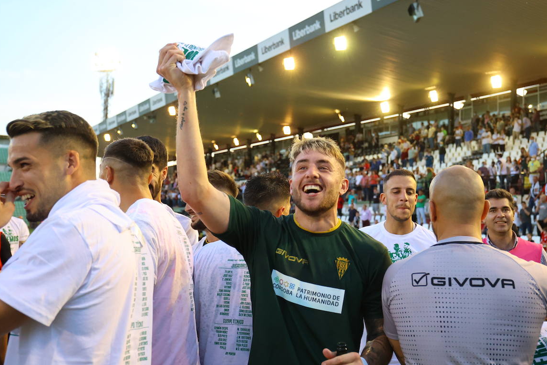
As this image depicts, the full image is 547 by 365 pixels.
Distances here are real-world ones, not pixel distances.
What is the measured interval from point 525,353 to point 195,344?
154 centimetres

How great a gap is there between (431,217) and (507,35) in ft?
50.7

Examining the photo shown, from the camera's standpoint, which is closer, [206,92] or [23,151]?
[23,151]

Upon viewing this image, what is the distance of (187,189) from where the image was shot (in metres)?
2.19

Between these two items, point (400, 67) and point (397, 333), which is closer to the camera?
point (397, 333)

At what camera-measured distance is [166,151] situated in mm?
3413

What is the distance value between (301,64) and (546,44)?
8.35m

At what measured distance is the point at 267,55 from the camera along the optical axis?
17.7 meters

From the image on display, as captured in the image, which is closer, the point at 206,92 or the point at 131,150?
the point at 131,150

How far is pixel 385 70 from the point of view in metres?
19.4

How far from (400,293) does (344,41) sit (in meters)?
14.0

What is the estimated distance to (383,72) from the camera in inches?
776

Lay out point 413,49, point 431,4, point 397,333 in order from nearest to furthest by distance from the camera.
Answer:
point 397,333 → point 431,4 → point 413,49

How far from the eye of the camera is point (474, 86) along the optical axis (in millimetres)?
22193

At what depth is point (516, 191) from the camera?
15845mm

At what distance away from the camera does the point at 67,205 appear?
182cm

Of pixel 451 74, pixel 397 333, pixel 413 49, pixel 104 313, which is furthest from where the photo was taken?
pixel 451 74

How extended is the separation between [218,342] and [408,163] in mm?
19519

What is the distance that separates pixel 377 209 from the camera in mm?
20192

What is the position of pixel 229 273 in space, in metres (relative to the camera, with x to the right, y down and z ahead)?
(-0.25, 0.52, 2.89)

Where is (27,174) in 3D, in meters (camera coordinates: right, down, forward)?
(-0.92, -0.03, 1.93)

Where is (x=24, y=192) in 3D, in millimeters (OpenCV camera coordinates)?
(-927, 35, 1914)

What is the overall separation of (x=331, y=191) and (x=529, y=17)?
46.5 feet
